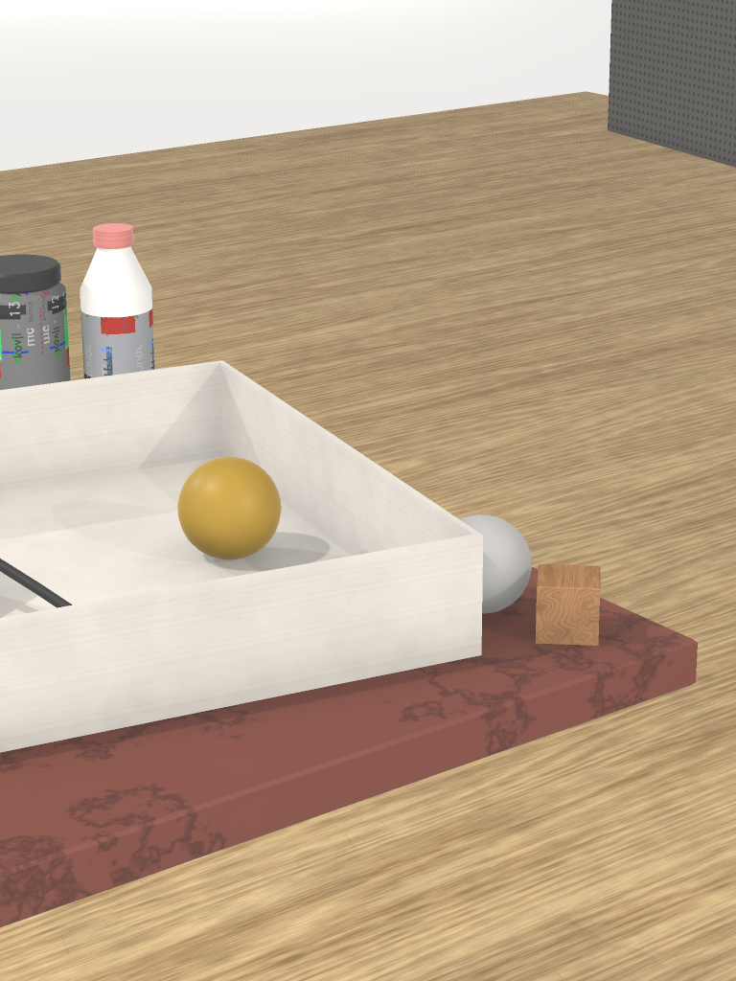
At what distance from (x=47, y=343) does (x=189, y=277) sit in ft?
11.529

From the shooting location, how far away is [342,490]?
142.8 cm

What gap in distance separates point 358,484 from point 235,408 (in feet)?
0.685

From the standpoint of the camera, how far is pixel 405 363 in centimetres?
446.3

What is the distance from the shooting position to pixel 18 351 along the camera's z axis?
5.411ft

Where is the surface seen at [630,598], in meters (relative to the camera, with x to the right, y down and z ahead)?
(0.391, 0.161, 3.286)

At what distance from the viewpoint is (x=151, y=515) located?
1.504 m

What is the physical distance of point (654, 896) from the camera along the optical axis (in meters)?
2.464

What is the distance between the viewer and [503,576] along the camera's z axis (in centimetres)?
131.5

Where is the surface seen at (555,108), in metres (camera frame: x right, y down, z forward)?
(0.619, -1.262, 7.272)

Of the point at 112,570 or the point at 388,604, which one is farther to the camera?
the point at 112,570

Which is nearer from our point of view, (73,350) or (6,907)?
(6,907)

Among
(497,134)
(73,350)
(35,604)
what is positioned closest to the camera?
(35,604)

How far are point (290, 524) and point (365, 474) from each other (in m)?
0.113

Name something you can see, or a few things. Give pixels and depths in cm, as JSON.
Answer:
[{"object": "ball", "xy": [229, 508], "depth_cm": 138.8}, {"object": "block", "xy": [567, 604], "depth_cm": 129.2}]

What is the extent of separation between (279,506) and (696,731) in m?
1.554

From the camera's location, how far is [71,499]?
1.535 meters

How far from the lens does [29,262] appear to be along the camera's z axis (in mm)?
1667
